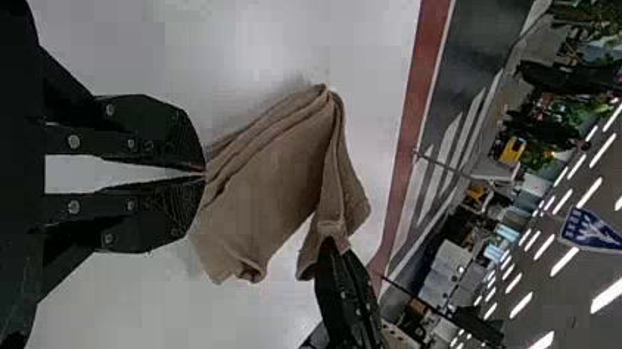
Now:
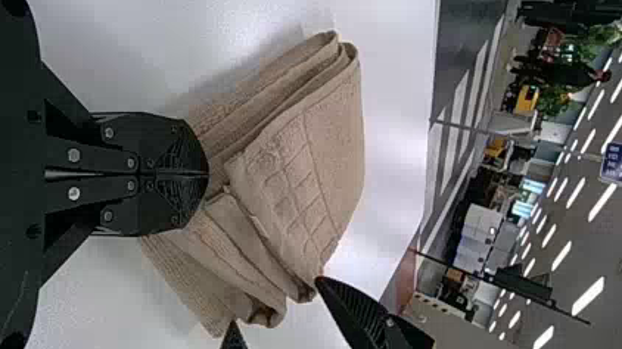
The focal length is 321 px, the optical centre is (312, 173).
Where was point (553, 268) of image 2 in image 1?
[512, 315]
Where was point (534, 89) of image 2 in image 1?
[521, 141]
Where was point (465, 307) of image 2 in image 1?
[422, 339]
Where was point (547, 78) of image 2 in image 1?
[535, 134]
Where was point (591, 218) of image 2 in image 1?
[553, 274]
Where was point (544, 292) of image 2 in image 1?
[497, 337]
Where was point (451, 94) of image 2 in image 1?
[442, 133]
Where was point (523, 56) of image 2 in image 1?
[515, 111]
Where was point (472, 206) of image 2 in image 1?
[445, 242]
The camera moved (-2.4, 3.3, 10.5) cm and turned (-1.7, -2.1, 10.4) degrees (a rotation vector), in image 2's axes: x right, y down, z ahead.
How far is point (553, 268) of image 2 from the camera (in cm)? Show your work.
Match in image 1: (512, 315)
Lens distortion: small
Corrected for the turn = (512, 315) rotated by (1.7, 2.1, -10.4) degrees = (548, 267)
Shift in x = 548 − 553 = -5 px, too small to triangulate
Estimated depth ≈ 609.7 cm
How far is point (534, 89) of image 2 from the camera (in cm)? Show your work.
Match in image 1: (521, 141)
Lens distortion: small
Corrected for the turn = (521, 141) rotated by (1.7, 2.1, -10.4) degrees = (529, 91)
Shift in x = 529 − 534 = -5 px, too small to triangulate
Estimated depth ≈ 710.3 cm
